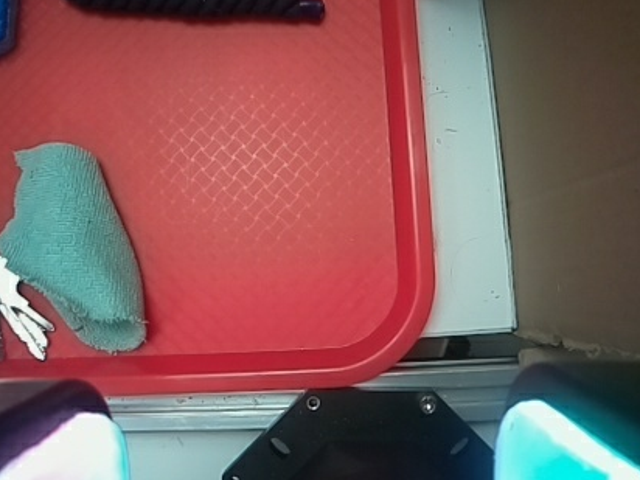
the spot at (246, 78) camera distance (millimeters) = 317
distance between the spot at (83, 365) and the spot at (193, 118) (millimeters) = 165
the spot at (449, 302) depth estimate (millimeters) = 322
